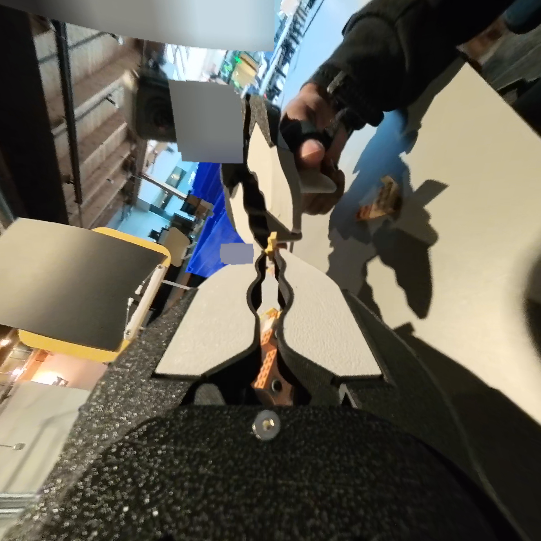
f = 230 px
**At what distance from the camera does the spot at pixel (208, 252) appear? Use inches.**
19.4 inches.

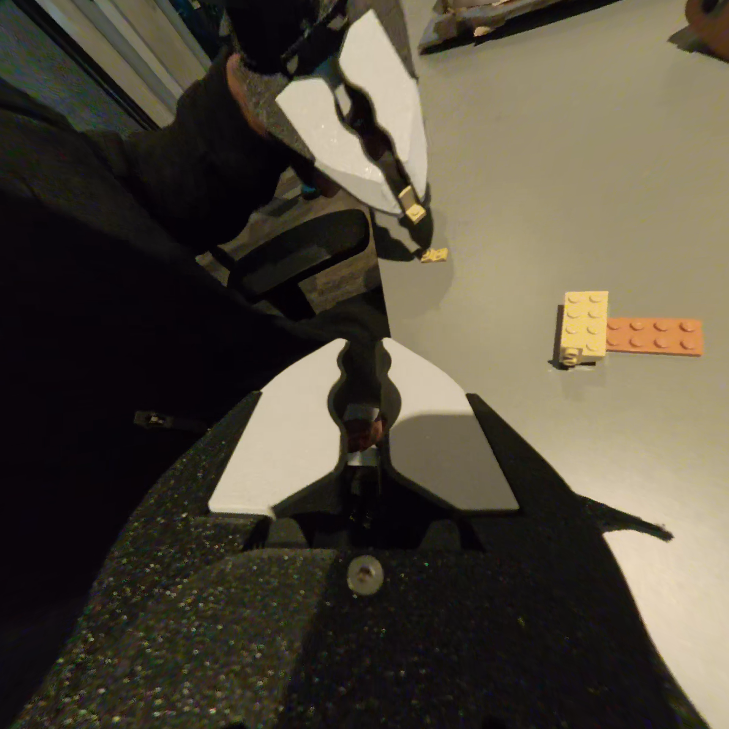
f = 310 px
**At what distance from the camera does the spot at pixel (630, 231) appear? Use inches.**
6.1 inches.

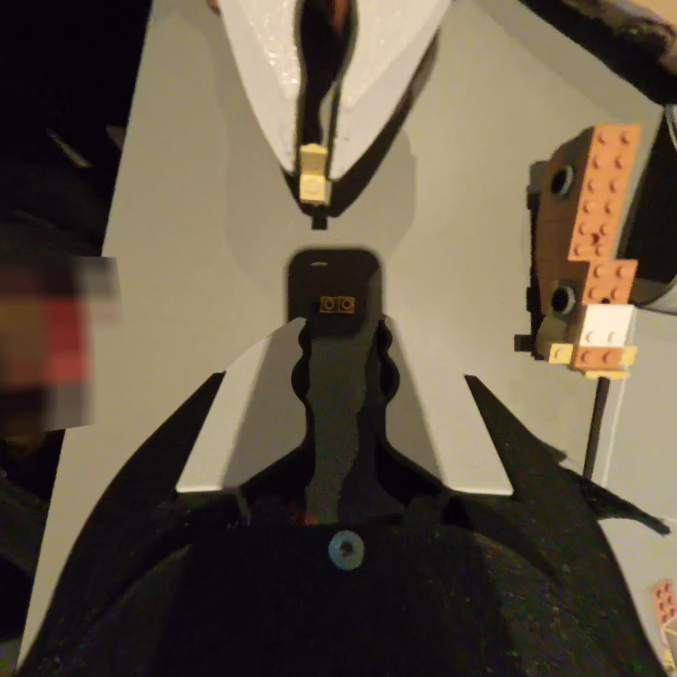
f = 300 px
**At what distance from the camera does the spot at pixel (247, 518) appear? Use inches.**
2.6 inches.

